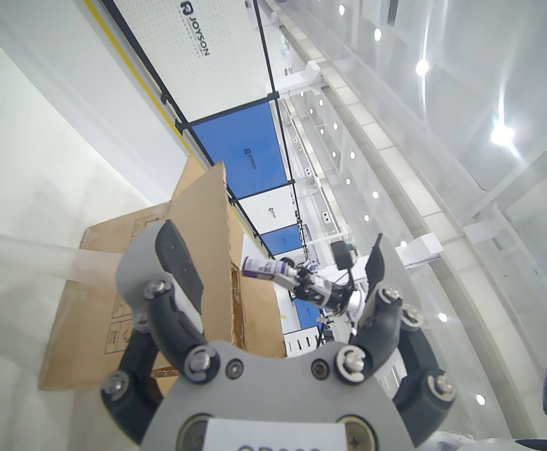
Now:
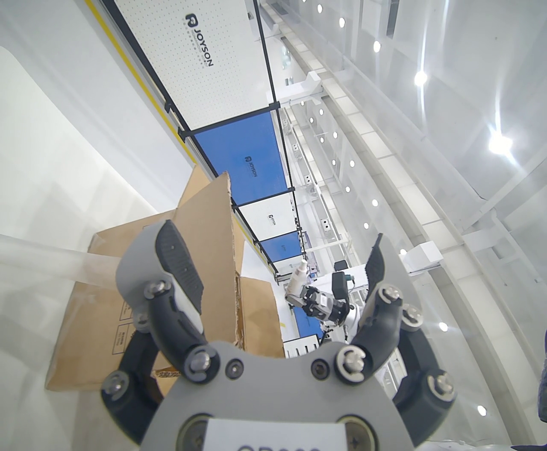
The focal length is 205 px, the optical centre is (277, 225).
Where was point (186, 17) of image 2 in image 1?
[181, 5]
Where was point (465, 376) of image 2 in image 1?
[464, 367]
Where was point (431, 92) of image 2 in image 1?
[433, 82]
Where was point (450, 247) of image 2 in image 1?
[451, 239]
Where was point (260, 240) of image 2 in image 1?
[260, 233]
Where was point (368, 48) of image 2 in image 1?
[368, 36]
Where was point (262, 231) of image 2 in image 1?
[262, 224]
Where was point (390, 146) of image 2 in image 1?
[391, 137]
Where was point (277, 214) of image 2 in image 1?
[278, 207]
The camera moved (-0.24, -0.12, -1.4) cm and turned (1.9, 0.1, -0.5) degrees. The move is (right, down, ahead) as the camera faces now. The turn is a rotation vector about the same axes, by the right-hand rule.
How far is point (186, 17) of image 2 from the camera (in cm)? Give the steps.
Same point in image 1: (181, 5)
Lens distortion: too large to triangulate
Depth by eye ≈ 145.6 cm
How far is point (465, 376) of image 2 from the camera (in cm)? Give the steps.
Same point in image 1: (464, 367)
Lens distortion: too large to triangulate
Depth by eye ≈ 386.8 cm
